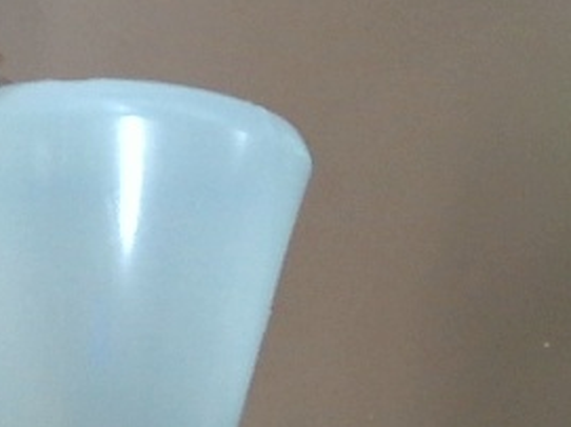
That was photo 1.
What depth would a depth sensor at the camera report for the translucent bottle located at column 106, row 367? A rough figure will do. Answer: 11 cm
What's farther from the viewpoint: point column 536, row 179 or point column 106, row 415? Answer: point column 536, row 179
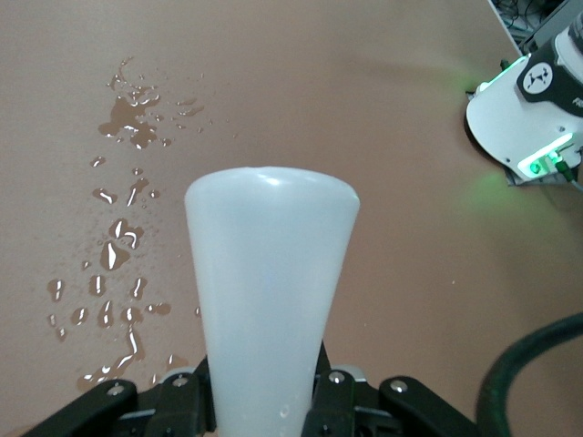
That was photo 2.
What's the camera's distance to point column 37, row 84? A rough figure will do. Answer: 38 cm
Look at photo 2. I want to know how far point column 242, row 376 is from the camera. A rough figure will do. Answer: 12 cm
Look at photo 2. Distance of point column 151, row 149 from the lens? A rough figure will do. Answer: 38 cm
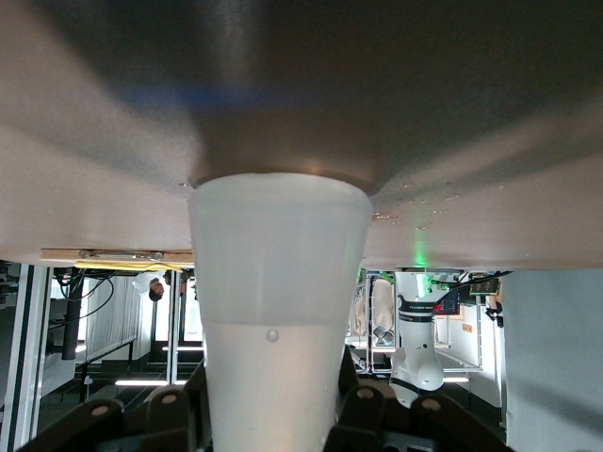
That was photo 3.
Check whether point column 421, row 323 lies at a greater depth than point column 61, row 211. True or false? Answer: true
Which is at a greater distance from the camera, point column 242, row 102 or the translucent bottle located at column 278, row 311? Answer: the translucent bottle located at column 278, row 311
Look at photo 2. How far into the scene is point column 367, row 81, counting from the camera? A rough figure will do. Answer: 54 cm
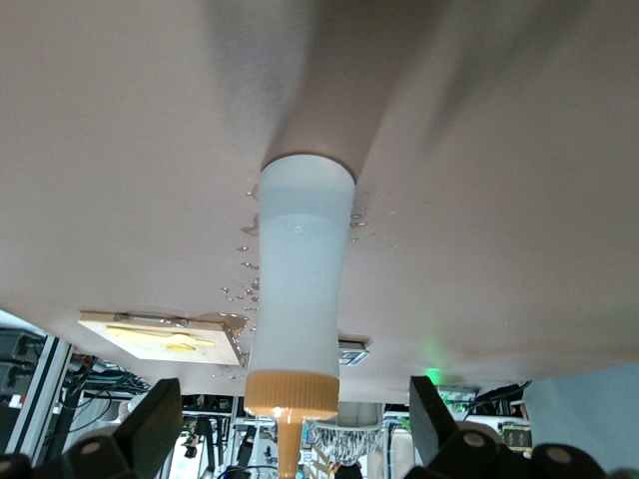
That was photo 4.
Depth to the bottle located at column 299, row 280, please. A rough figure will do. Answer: 23 cm
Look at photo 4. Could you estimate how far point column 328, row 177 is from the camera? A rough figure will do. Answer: 26 cm
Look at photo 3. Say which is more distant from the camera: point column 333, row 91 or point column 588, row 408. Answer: point column 588, row 408
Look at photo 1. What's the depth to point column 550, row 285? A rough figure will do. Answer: 55 cm
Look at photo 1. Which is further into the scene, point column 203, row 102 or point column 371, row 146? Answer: point column 371, row 146
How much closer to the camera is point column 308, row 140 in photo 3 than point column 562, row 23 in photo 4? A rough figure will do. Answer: 8 cm
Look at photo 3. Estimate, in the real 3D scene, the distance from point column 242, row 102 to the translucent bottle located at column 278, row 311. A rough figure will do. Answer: 6 cm
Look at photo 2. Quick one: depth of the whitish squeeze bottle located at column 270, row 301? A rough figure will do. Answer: 12 cm
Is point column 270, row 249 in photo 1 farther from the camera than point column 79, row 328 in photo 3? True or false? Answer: false
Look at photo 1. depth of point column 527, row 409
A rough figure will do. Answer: 55 cm
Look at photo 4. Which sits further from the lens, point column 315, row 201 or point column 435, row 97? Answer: point column 315, row 201
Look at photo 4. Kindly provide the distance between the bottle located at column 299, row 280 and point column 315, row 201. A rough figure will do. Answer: 5 cm
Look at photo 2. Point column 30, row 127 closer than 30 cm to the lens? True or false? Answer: false
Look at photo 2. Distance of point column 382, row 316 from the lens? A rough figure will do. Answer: 39 cm
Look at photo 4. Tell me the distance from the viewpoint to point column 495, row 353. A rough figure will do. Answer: 80 cm
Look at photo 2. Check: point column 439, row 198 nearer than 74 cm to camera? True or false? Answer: true
